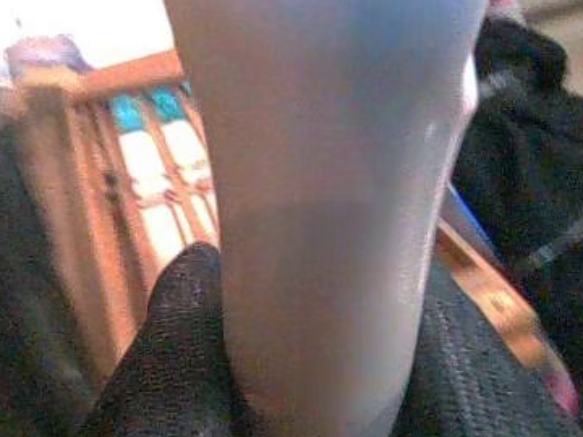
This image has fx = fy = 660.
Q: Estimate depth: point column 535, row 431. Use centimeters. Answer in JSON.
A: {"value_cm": 5.9}
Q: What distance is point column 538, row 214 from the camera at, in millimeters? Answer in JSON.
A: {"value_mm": 669}
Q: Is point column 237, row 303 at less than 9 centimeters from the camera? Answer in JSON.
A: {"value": true}
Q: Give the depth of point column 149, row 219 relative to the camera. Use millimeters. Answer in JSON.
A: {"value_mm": 587}
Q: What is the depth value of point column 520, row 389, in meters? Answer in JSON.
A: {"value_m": 0.062}
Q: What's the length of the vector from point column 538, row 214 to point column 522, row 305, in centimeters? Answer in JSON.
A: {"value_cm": 29.7}
